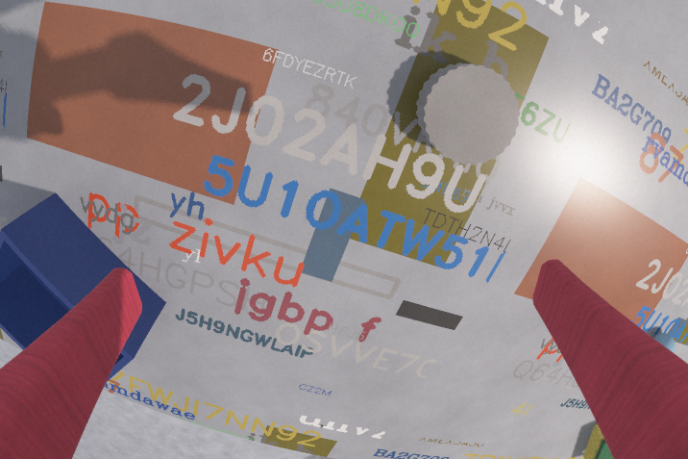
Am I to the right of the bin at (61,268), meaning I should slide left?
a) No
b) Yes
b) Yes
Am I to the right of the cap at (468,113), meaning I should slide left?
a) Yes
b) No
b) No
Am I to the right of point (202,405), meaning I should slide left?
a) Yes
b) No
a) Yes
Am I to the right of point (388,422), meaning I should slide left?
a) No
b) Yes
a) No
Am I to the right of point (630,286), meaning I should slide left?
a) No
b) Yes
a) No
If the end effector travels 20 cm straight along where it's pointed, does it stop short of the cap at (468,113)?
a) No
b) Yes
a) No
